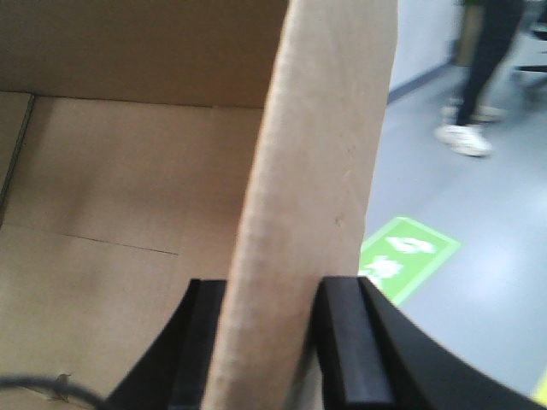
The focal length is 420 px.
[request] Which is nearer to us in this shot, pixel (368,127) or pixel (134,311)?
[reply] Pixel (368,127)
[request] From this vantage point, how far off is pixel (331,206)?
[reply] Roughly 121 millimeters
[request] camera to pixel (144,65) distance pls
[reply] Roughly 315 millimeters
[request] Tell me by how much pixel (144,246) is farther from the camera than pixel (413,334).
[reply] Roughly 271 millimeters
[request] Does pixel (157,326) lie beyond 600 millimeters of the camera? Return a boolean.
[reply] False
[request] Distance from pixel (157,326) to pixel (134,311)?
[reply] Roughly 24 millimeters
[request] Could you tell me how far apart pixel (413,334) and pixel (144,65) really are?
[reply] Roughly 288 millimeters
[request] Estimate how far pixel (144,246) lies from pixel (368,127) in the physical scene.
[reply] Roughly 244 millimeters
